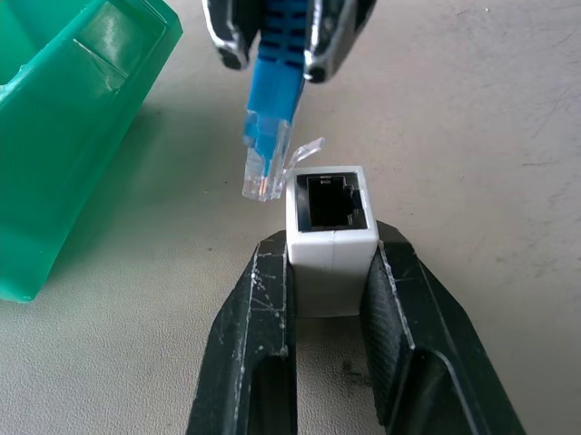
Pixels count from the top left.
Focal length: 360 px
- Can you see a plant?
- nope
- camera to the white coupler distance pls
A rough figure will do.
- The camera is separated from the white coupler by 69 millimeters.
